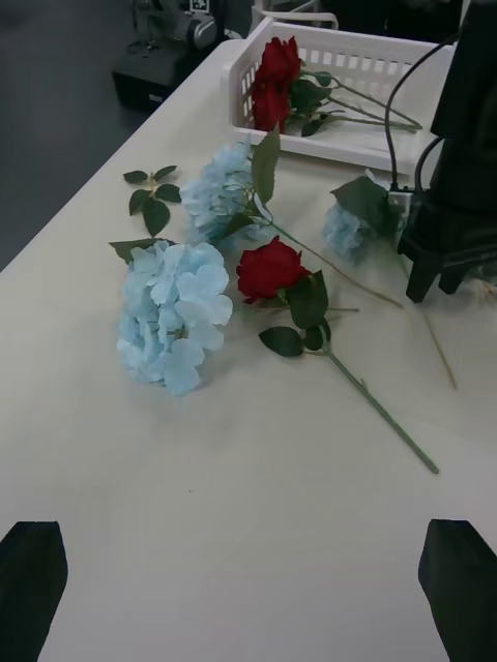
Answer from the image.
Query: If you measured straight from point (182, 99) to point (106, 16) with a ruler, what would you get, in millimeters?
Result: I get 3142 millimeters.
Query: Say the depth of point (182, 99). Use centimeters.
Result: I'd estimate 81.2 centimeters.
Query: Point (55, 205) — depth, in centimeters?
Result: 181.4 centimeters or so.
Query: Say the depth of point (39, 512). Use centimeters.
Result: About 37.4 centimeters from the camera.
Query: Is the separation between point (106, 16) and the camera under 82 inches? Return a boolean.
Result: False
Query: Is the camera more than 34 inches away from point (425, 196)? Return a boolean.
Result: False
